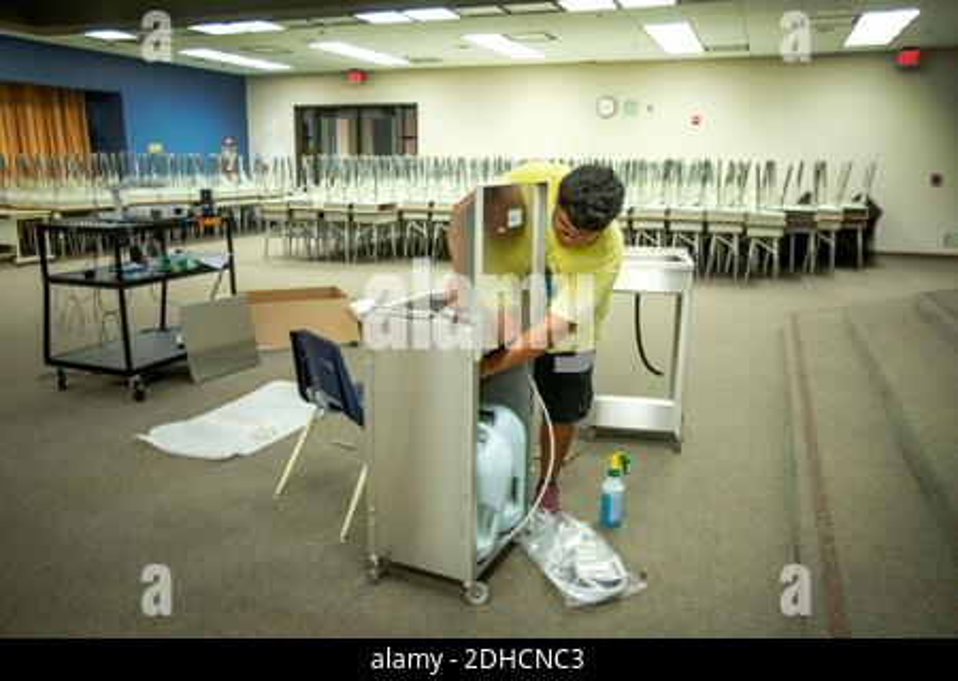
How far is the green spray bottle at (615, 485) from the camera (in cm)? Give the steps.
Endpoints: (617, 452), (609, 529)
Actual span ≈ 26.5 cm
Apparent span = sqrt((617 - 609)^2 + (529 - 452)^2) = 77 px
Focal length ≈ 700 px
Depth = focal length * actual span / apparent span = 700 * 26.5 / 77 = 240.9 cm
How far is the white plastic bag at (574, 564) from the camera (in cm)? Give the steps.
Endpoints: (534, 512), (616, 599)
Actual span ≈ 36.3 cm
Apparent span = sqrt((616 - 534)^2 + (599 - 512)^2) = 120 px
Depth = focal length * actual span / apparent span = 700 * 36.3 / 120 = 211.7 cm
